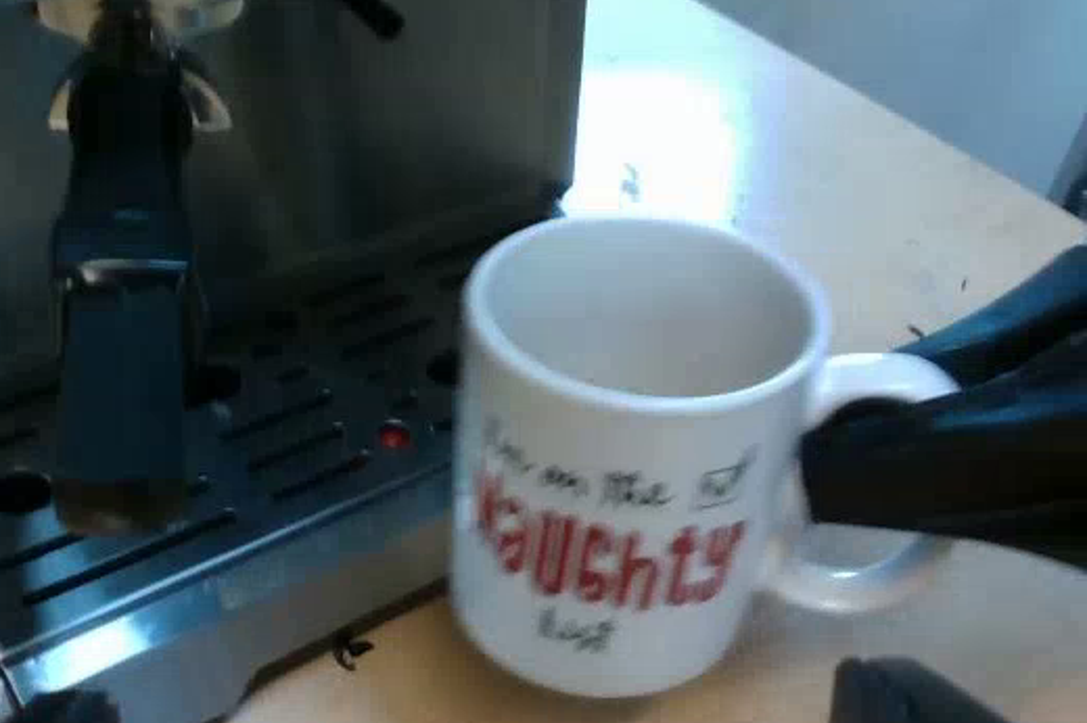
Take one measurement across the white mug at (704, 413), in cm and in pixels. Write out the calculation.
True span ~ 11.8 cm
Edge pixels: (694, 676), (712, 227)
Apparent span = sqrt((712 - 694)**2 + (676 - 227)**2) = 449 px
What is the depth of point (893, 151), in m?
0.69
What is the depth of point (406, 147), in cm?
45.8
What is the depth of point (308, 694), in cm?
39.8
